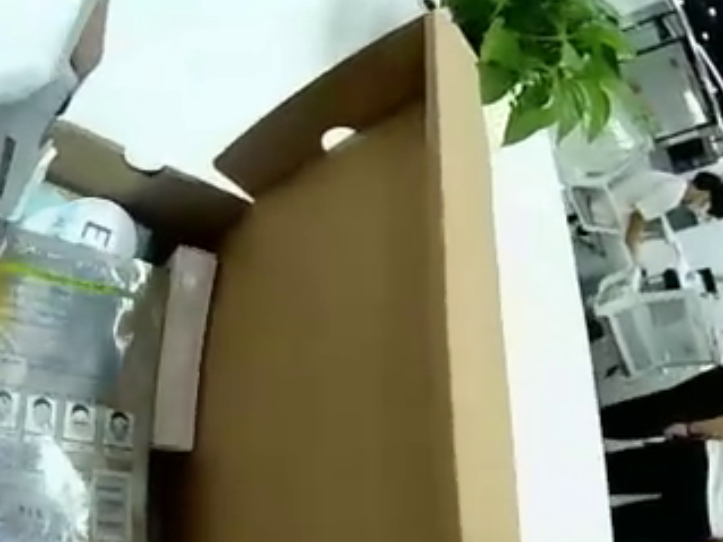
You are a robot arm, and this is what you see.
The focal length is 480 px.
How much distance lies between the raised lid seen at (352, 350) and the spot at (64, 447), point to point, in centimetres? A rough figure will do. Number only.
15
Compare the depth of the spot at (216, 309) and the spot at (64, 447); which is closer to the camera?
spot at (64, 447)
Range to the raised lid seen at (352, 350), in centimetres? A rough figure will do. Number only.
18
